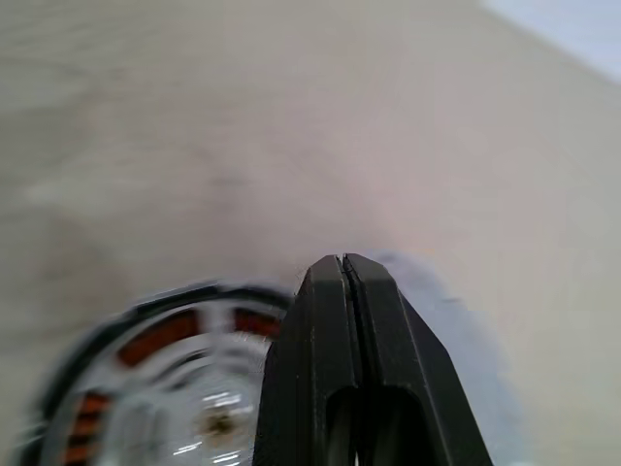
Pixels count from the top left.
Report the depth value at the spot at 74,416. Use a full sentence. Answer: Relative to the camera, the spot at 74,416 sits at a depth of 3.5 in.
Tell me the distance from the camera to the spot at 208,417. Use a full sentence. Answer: Measured from the camera, the spot at 208,417 is 4.0 in away.
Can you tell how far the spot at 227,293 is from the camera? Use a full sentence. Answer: The range from the camera to the spot at 227,293 is 4.7 in.
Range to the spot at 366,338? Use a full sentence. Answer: The camera sees the spot at 366,338 at a depth of 2.5 in.
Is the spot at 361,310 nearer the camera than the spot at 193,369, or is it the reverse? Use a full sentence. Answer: Between the spot at 361,310 and the spot at 193,369, the one more in the foreground is the spot at 361,310.
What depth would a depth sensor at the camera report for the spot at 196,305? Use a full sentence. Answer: Along the camera's viewing axis, the spot at 196,305 is 4.3 in out.
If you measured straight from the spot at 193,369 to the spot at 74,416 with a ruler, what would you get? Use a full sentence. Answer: distance from the spot at 193,369 to the spot at 74,416 is roughly 1.1 in
